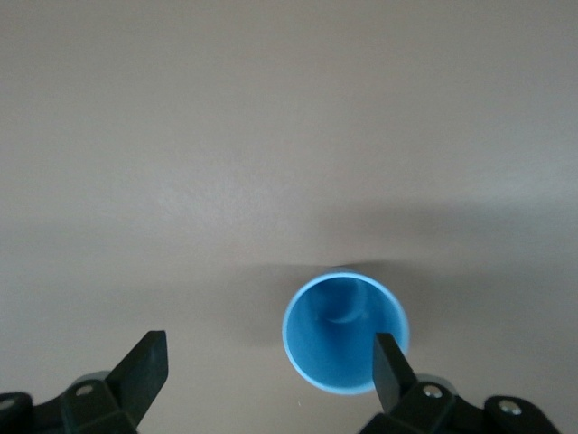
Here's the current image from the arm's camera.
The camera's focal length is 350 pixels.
1. What's the camera depth reading for the cup near <345, 333> (centimeters)? A rough figure will do.
31 cm
2. how far is the spot at pixel <251, 268> from the cup near <345, 333> in real life
(in centimeters) A rough figure will do.
11 cm
3. i need the depth for the spot at pixel <513, 258>
(in centimeters) A rough figure will do.
32 cm
4. Give the depth of the spot at pixel <216, 382> relative to the camera. (in centimeters) A rough figure will do.
35 cm
